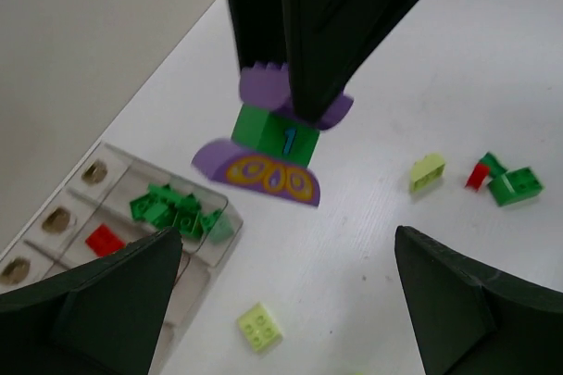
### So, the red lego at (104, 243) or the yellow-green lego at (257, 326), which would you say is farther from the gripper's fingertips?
the red lego

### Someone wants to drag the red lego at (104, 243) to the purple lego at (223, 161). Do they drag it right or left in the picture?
right

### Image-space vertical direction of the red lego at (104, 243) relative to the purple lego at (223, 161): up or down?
down

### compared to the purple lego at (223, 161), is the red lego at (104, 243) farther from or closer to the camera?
farther

